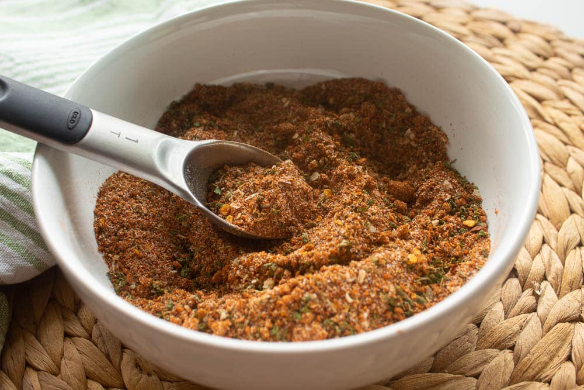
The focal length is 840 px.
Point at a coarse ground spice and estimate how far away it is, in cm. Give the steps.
Position in the image: (337, 233)
Endpoints: (97, 242), (477, 195)
Apparent size = sqrt((477 - 97)^2 + (242 - 195)^2) = 383 px
True size ≈ 15.5 cm
Distance from the camera = focal length * true size / apparent size = 840 * 15.5 / 383 = 34.0 cm
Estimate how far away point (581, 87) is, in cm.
42.9
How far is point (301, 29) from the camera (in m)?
0.395
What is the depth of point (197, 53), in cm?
39.3
